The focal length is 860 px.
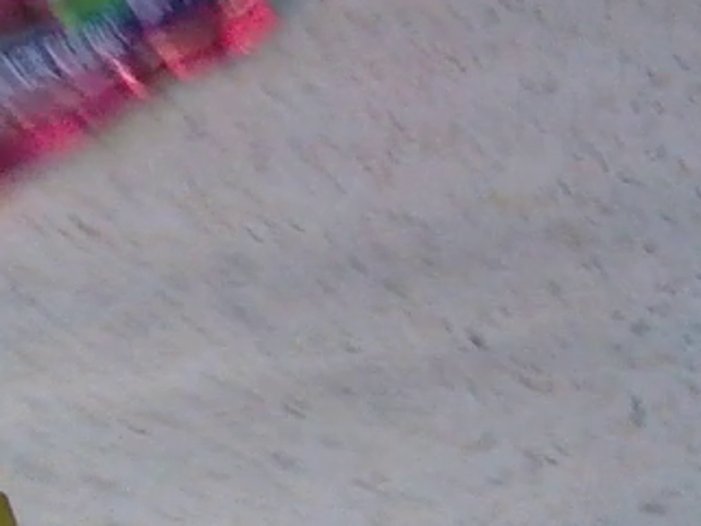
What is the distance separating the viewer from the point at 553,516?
214mm

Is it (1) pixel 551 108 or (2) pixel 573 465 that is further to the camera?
(1) pixel 551 108

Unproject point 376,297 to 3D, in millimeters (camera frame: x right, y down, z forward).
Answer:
(8, 9, 237)

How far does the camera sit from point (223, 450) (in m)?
0.22

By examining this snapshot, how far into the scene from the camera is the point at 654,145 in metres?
0.26

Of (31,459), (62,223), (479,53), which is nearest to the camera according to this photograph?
(31,459)

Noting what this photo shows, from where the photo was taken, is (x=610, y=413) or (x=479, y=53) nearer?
(x=610, y=413)

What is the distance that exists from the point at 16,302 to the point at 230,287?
0.06m

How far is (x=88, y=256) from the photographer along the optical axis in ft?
0.79

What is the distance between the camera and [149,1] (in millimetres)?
238

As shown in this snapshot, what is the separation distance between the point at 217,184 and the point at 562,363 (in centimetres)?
11.0

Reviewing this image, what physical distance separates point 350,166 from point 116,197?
0.07 metres

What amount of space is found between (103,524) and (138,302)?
0.06 m

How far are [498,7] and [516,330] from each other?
114mm

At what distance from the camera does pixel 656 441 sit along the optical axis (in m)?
0.22

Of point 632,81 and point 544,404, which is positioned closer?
point 544,404

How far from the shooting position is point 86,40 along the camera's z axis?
0.764 feet

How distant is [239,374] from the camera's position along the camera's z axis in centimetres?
22.8

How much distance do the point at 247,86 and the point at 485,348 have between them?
108mm

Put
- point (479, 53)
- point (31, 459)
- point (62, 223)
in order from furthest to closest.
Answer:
point (479, 53), point (62, 223), point (31, 459)

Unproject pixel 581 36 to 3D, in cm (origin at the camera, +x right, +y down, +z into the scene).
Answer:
(7.7, -7.6, 27.6)

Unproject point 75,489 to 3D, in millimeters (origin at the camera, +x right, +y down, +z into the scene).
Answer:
(-66, 55, 216)

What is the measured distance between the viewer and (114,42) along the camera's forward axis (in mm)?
236
